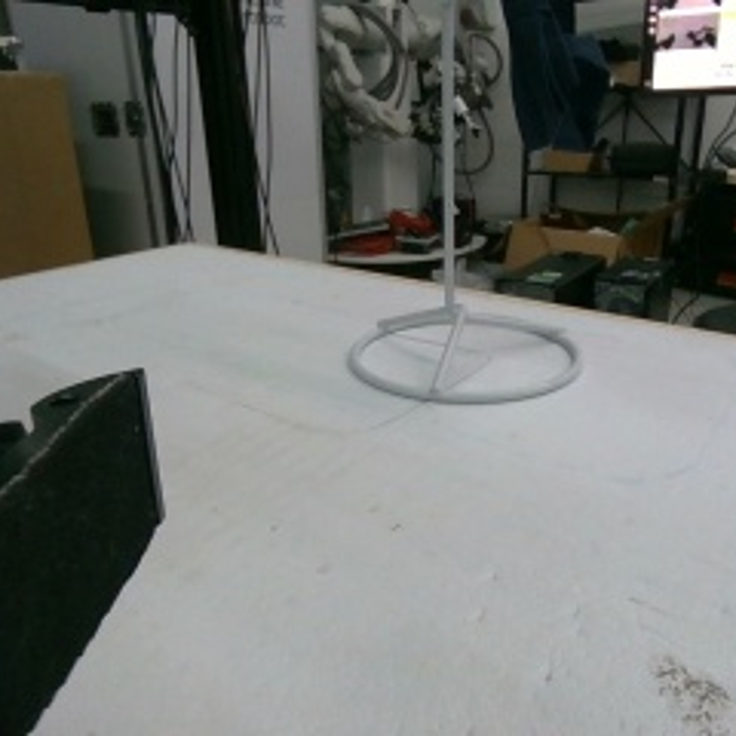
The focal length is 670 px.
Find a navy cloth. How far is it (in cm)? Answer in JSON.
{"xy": [556, 59], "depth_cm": 25.9}
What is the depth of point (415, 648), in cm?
18.9
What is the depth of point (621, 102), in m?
3.13
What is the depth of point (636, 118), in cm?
311.6
